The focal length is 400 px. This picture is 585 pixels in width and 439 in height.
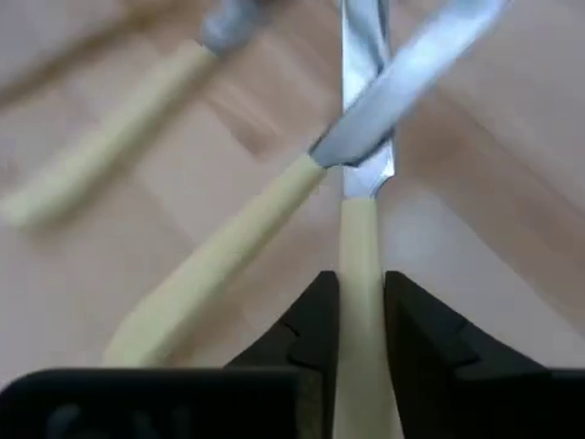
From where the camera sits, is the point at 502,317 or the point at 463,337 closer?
the point at 463,337

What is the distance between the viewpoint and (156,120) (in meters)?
0.184

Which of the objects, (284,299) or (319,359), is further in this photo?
(284,299)

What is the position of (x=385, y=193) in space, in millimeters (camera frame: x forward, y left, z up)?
(153, -37, 10)

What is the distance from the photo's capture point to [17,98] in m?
0.202

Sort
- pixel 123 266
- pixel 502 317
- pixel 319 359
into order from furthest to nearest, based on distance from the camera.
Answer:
pixel 123 266, pixel 502 317, pixel 319 359

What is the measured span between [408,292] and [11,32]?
24.4cm

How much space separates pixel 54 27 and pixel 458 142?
21.0 cm

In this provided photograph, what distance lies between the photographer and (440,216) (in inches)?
5.78

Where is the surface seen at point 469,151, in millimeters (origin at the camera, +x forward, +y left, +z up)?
(153, -71, 27)

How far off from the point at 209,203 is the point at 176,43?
8.7 centimetres

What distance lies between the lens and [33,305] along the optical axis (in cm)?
16.4

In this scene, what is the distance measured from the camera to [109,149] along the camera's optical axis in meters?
0.183

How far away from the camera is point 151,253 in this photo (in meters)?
0.163

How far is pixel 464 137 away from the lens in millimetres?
155

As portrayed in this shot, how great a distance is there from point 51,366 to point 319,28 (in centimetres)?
18.0

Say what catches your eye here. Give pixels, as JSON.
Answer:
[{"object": "silver blade", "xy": [365, 73]}]

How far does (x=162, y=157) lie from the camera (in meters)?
0.177
